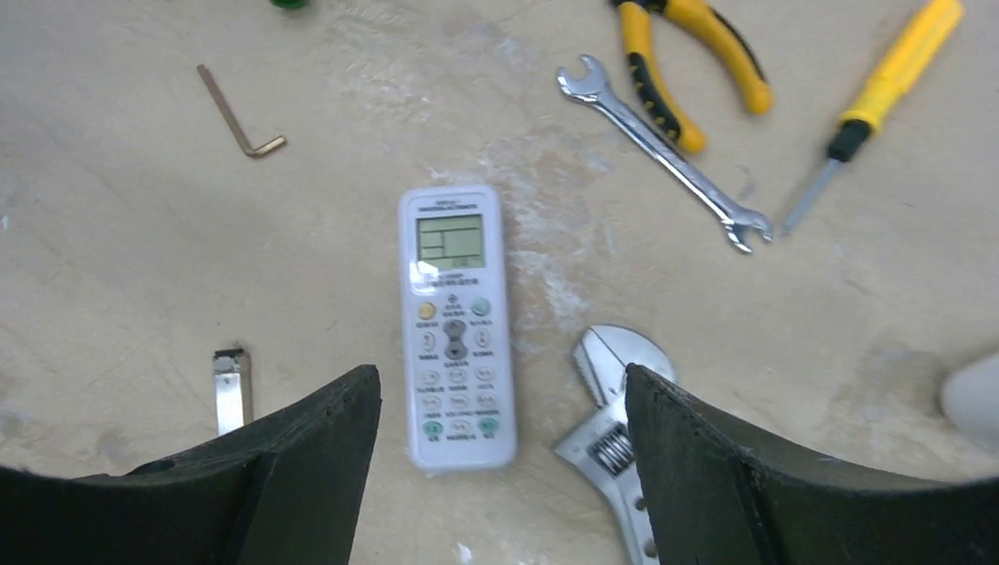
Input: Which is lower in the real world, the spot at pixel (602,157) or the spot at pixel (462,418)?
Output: spot at pixel (602,157)
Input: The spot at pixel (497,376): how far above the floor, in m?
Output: 0.021
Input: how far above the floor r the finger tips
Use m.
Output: 0.105
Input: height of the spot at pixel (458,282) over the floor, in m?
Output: 0.021
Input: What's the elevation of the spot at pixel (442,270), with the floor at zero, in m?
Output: 0.021
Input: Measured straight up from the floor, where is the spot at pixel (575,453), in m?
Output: 0.017
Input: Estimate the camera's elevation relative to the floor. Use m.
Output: 0.255
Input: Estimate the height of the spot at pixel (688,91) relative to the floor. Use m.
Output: 0.000
